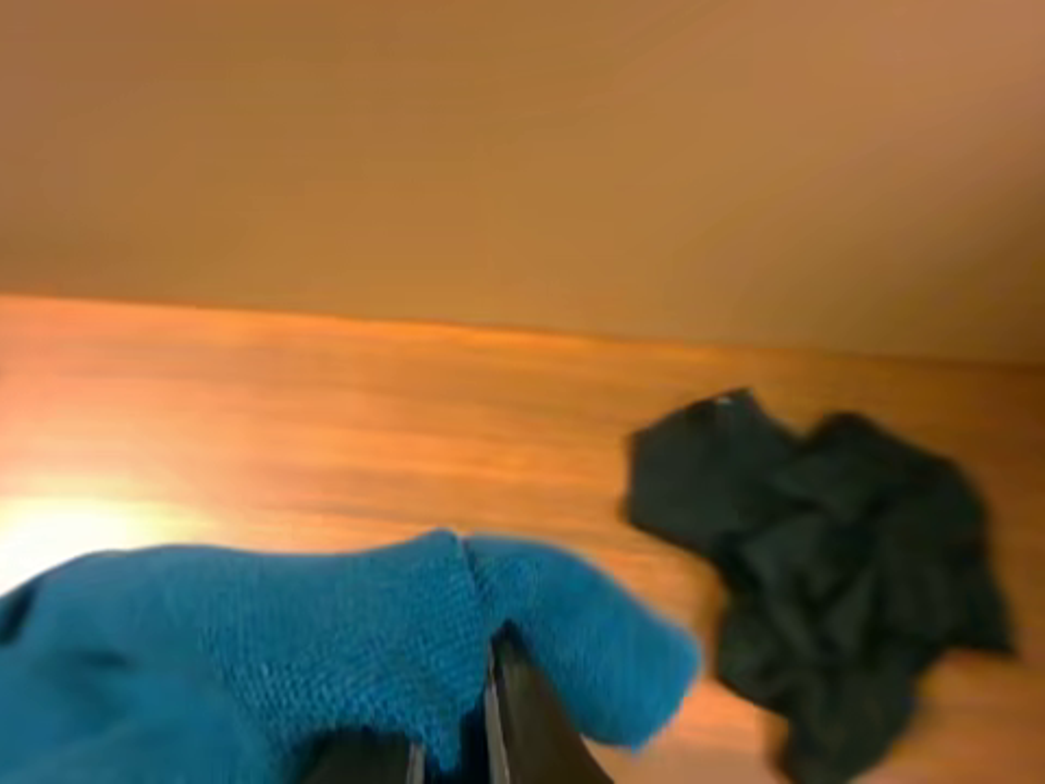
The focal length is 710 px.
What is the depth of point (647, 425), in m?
0.68
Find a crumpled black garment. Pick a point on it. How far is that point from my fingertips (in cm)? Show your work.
Where the fingertips would meet: at (466, 649), depth: about 9.5 cm
Crumpled black garment: at (824, 543), depth: about 54.3 cm
Ahead = object depth - fingertip depth = 54.3 - 9.5 = 44.8 cm
Right of the fingertips: about 27.6 cm
Down from the fingertips: about 8.4 cm
Total distance = sqrt(ahead^2 + right^2 + down^2) = sqrt(44.8^2 + 27.6^2 + 8.4^2) = 53.3 cm
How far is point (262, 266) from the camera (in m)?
0.71
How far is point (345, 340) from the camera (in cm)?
74.9
